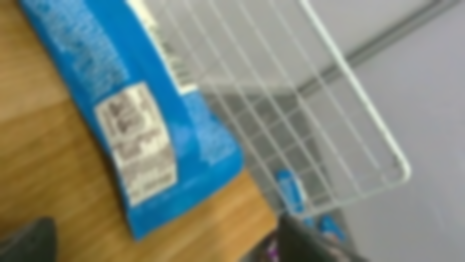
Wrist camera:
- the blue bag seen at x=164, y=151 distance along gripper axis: 35 mm
